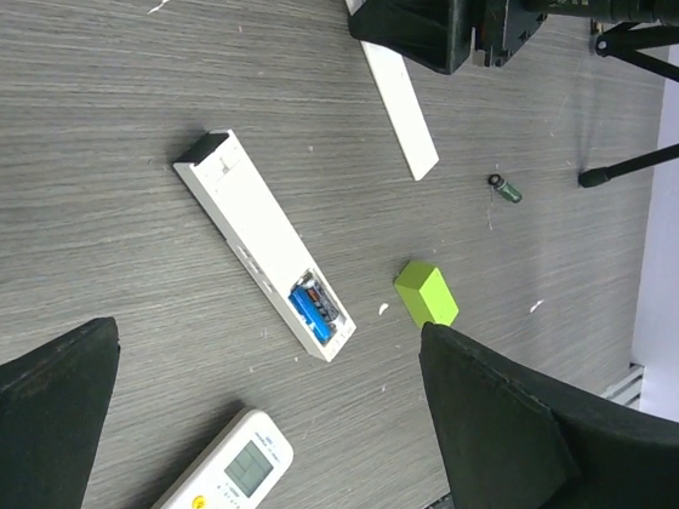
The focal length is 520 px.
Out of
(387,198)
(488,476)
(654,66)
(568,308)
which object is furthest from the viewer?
(568,308)

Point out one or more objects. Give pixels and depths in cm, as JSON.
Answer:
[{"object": "blue battery", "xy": [307, 314], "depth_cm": 30.3}, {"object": "dark battery", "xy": [503, 189], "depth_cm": 46.6}, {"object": "bright green block", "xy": [427, 293], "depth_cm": 37.8}, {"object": "slim white rectangular remote control", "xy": [252, 234], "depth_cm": 26.8}]

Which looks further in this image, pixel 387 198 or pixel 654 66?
pixel 654 66

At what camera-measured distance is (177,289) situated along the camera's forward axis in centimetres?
26.6

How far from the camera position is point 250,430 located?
284 millimetres

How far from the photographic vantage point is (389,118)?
0.362 m

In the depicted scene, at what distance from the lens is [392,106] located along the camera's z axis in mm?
360

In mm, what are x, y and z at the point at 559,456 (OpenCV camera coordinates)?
(32, 30, 80)

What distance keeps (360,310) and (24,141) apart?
23.5 cm

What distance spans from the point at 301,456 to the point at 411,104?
25.1 centimetres

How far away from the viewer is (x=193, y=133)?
262mm

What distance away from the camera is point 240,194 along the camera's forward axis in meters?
0.259

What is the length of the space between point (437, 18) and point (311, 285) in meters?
0.159

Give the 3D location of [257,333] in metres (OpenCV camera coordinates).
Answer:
(-0.049, 0.047, 0.307)

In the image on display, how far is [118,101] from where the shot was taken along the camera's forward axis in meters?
0.233

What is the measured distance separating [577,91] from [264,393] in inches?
17.23

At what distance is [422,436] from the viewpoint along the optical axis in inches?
17.40

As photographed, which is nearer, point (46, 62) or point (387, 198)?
point (46, 62)
